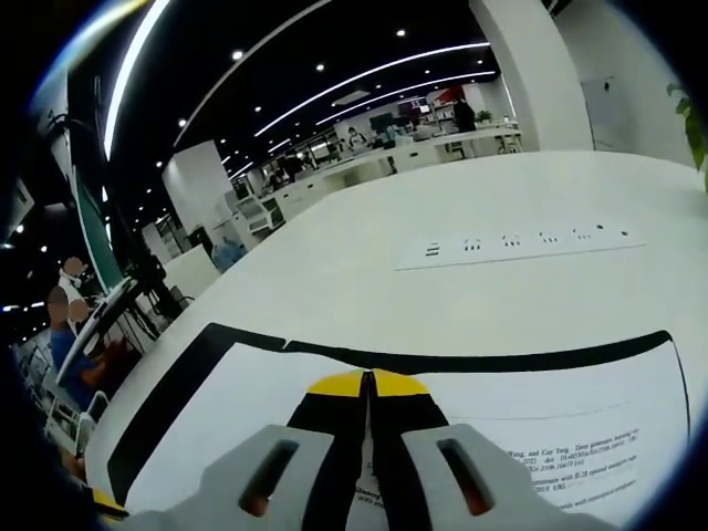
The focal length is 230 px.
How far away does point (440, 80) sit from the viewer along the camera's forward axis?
4.213 meters

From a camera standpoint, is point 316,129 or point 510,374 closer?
point 510,374

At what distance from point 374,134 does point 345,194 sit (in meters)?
5.031

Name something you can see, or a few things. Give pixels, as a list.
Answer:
- printed page (575, 448)

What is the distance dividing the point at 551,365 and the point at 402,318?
11.0cm

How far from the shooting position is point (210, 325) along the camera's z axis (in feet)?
0.897

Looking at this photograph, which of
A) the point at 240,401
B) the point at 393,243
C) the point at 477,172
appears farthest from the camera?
the point at 477,172

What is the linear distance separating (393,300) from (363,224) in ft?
0.748

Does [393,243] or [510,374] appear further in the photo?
[393,243]

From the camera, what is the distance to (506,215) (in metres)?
0.243

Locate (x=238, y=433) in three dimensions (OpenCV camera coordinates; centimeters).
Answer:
(-8.3, 10.7, 11.1)

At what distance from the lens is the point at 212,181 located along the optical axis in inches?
142.74

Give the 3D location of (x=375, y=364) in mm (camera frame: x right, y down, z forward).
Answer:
(8, 59, 139)

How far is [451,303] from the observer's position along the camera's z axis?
16.1 cm

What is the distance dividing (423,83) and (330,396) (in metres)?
6.711

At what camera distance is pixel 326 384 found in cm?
9.0

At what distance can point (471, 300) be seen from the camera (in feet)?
0.508

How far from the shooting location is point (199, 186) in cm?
342.4
